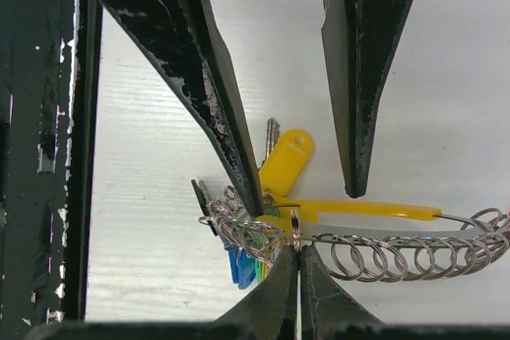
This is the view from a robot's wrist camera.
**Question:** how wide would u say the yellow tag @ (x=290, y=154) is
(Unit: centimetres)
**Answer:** About 2.2 centimetres

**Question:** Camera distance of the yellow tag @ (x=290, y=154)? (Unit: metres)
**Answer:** About 0.242 metres

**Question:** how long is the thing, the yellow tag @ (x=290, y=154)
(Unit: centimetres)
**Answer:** About 4.5 centimetres

